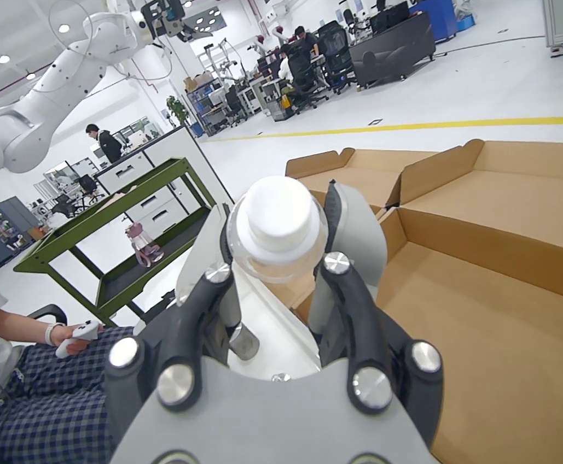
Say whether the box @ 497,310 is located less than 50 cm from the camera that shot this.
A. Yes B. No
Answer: A
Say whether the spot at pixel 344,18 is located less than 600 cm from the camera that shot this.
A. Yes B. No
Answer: A
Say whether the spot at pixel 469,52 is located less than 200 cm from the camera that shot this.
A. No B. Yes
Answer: A
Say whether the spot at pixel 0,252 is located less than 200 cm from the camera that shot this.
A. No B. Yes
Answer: A
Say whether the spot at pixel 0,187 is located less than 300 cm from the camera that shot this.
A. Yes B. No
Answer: B
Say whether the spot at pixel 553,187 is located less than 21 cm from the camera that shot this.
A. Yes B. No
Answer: B
